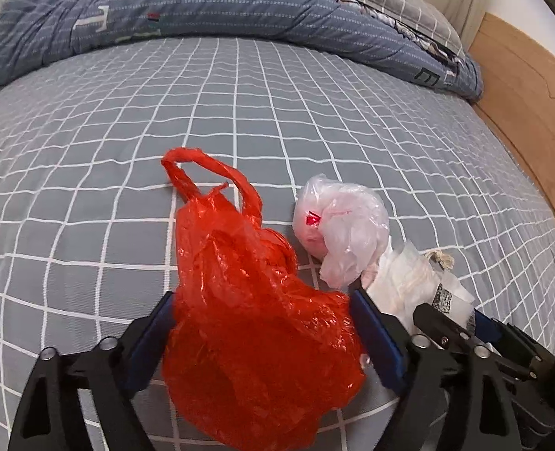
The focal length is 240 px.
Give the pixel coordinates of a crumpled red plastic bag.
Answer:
(250, 328)

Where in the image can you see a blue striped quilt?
(226, 10)

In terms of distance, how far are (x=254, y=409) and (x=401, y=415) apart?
55 mm

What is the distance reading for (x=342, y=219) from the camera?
0.122m

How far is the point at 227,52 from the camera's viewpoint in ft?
1.398

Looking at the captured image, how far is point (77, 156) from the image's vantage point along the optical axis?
0.591ft

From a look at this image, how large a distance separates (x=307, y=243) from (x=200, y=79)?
1.085 feet

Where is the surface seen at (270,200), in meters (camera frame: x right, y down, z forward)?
(-0.005, -0.020, 0.193)

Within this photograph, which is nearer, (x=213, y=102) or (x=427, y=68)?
(x=213, y=102)

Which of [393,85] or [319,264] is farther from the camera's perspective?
[393,85]

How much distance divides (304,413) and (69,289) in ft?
0.530

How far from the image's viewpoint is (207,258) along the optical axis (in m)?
0.092

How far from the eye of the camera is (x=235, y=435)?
68 millimetres

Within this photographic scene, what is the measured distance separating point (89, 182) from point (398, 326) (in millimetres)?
245

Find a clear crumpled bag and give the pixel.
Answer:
(344, 230)

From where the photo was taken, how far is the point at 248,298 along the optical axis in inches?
3.33

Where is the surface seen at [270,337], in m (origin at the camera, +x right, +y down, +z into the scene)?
(-0.002, 0.040, 0.081)

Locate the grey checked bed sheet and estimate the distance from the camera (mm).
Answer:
[69,170], 168 mm

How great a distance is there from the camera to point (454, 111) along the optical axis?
0.613 m

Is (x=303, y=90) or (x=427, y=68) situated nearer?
(x=303, y=90)

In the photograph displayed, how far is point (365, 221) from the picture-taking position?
0.119m
